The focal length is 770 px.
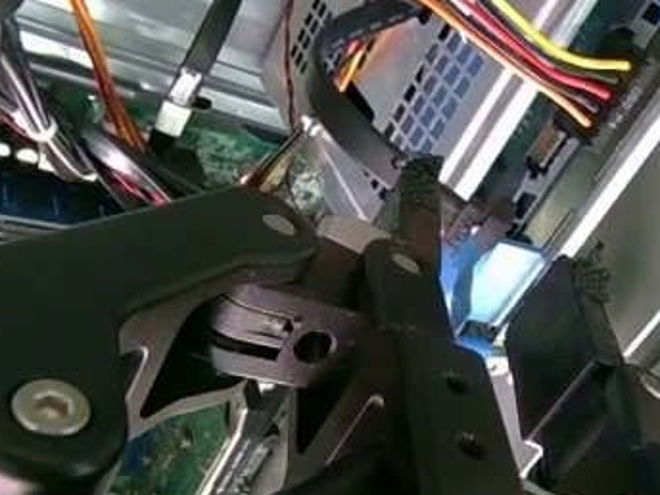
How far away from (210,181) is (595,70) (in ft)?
0.58

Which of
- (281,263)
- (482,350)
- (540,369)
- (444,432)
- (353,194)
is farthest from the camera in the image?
(353,194)

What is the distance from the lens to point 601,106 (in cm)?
16.9

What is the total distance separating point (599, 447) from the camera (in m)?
0.11

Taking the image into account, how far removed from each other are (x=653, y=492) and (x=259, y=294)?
0.182 ft

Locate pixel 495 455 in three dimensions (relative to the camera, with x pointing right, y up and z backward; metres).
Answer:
(0.018, -0.022, -0.078)

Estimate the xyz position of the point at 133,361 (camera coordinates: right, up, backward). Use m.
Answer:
(-0.022, -0.013, -0.091)

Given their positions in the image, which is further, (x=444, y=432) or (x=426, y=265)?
(x=426, y=265)

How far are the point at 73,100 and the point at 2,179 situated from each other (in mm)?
38

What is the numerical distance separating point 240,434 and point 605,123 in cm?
21.1

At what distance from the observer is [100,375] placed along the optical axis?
0.07 metres

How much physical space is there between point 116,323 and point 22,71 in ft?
0.47

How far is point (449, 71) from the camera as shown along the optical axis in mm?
205

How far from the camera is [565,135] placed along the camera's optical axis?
0.18 m

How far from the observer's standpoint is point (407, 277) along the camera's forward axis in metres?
0.11

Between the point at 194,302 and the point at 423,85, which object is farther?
the point at 423,85

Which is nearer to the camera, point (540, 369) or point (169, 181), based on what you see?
point (540, 369)

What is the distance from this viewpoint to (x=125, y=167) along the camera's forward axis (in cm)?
24.3

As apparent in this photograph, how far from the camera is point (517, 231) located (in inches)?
7.75

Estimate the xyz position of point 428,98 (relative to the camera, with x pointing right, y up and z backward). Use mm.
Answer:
(27, 41, -210)

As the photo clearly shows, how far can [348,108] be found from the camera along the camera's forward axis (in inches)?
6.27

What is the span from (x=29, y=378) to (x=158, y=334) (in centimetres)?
2.1

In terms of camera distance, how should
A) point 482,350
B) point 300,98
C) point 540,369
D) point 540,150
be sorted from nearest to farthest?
point 540,369 < point 540,150 < point 482,350 < point 300,98
